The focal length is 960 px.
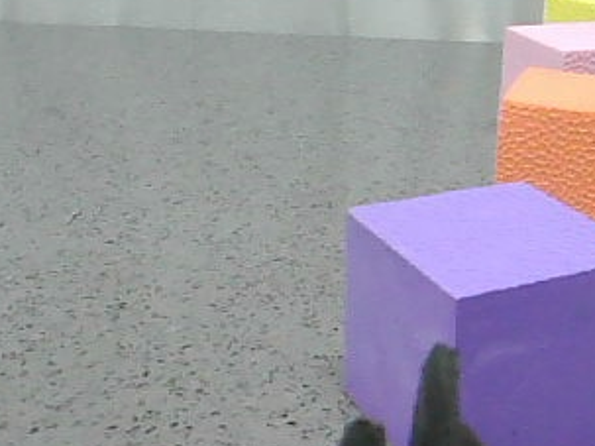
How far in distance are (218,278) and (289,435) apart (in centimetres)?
10.5

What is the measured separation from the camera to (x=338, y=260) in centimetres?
37.5

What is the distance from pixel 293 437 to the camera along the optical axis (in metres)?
0.266

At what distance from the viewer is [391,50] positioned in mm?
722

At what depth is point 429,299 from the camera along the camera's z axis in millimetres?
226

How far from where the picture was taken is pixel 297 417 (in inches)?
10.80

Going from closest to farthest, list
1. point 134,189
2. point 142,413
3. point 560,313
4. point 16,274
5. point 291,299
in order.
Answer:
1. point 560,313
2. point 142,413
3. point 291,299
4. point 16,274
5. point 134,189

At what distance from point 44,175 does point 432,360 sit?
370 millimetres

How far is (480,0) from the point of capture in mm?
747

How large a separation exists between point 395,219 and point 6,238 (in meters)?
0.196

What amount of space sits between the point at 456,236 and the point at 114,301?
0.144m

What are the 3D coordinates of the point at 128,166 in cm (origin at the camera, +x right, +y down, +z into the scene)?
(-8.0, -2.7, 47.8)

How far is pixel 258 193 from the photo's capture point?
0.444 meters

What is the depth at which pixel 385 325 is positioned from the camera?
25.2cm

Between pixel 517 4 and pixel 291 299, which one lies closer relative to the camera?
pixel 291 299

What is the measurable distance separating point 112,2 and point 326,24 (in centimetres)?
16.4

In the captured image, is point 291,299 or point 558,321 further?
point 291,299

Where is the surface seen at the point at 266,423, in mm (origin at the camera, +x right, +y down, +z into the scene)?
(-9, 57, 273)

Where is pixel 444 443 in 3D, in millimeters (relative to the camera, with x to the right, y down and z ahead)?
(16, 24, 102)

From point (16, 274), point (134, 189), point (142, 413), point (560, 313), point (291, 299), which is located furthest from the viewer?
point (134, 189)

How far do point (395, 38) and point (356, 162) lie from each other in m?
0.300

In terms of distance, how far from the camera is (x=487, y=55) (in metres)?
0.713
